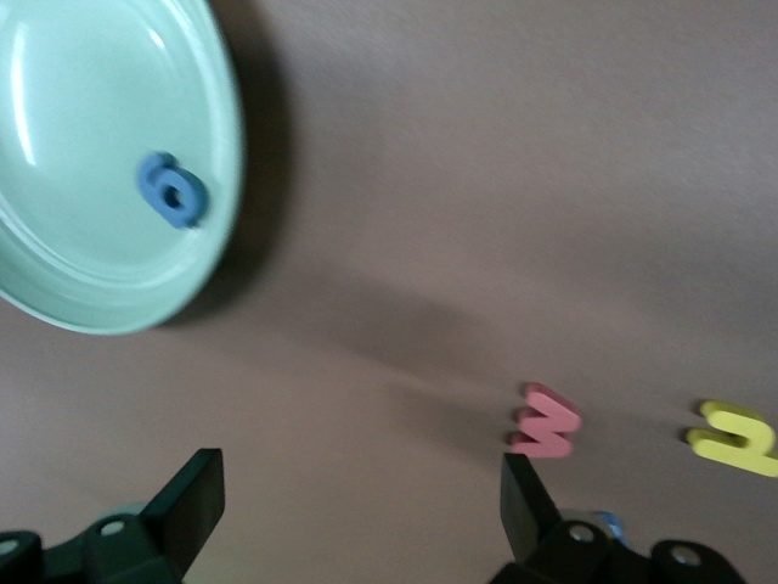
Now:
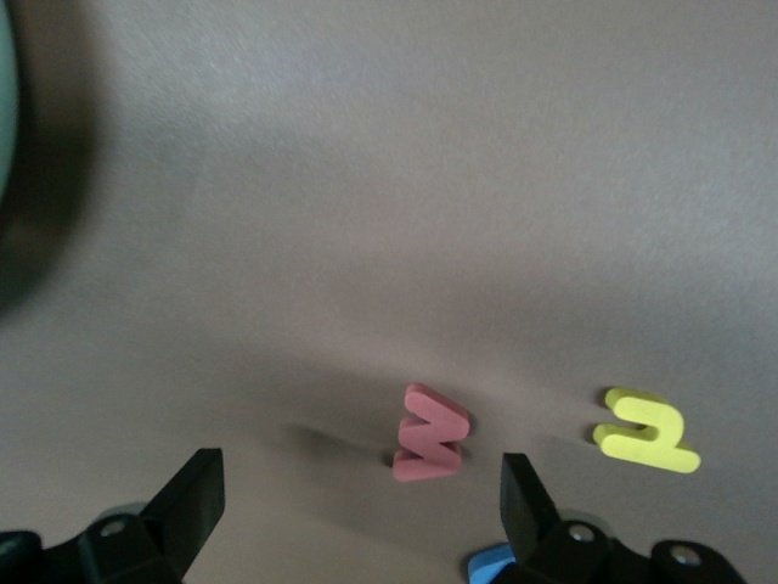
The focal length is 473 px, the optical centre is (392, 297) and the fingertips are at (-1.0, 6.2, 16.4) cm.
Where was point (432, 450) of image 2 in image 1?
[547, 437]
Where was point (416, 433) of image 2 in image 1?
[534, 423]
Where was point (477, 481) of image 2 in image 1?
[582, 463]
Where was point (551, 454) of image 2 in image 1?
[647, 449]
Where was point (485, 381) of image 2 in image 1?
[596, 386]
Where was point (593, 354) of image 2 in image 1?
[695, 372]
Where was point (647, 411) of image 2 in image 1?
[739, 424]
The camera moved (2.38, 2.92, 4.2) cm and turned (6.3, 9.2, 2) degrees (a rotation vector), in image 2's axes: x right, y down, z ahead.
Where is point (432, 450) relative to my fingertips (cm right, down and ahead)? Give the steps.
Match in image 1: (547, 437)
Lens distortion: small
Without the rotation = (547, 437) rotated by (-6.3, -9.2, -2) degrees = (476, 485)
Disparity in x = 476 - 432 = 44 px
Pixels from centre = 476 - 392 = 84 px
Depth = (focal length · move right - pixels from centre · move ahead) / disparity = (473 · 2.38 - 84 · 4.2) / 44 = (1125.74 - 352.8) / 44 = 772.94 / 44 = 17.6 cm
Right of the camera = (x - centre x) · depth / focal length = (432 - 392) · 17.6 / 473 = 1.5 cm
Down from the camera = (y - centre y) · depth / focal length = (450 - 297) · 17.6 / 473 = 5.7 cm
From the fingertips = (right, down, depth) - fingertips = (1.5, 5.7, 17.6) - (-1.0, 6.2, 16.4) = (2.5, -0.5, 1.2) cm
Would the fingertips close on that exact spot? maybe
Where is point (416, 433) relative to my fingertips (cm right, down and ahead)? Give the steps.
Match in image 1: (534, 423)
Lens distortion: small
Without the rotation = (534, 423) rotated by (-6.3, -9.2, -2) degrees = (463, 471)
Disparity in x = 463 - 416 = 47 px
Pixels from centre = 463 - 392 = 71 px
Depth = (focal length · move right - pixels from centre · move ahead) / disparity = (473 · 2.38 - 71 · 4.2) / 47 = (1125.74 - 298.2) / 47 = 827.54 / 47 = 17.6 cm
Right of the camera = (x - centre x) · depth / focal length = (416 - 392) · 17.6 / 473 = 0.9 cm
Down from the camera = (y - centre y) · depth / focal length = (433 - 297) · 17.6 / 473 = 5.1 cm
From the fingertips = (right, down, depth) - fingertips = (0.9, 5.1, 17.6) - (-1.0, 6.2, 16.4) = (1.9, -1.1, 1.2) cm
Would the fingertips close on that exact spot? maybe
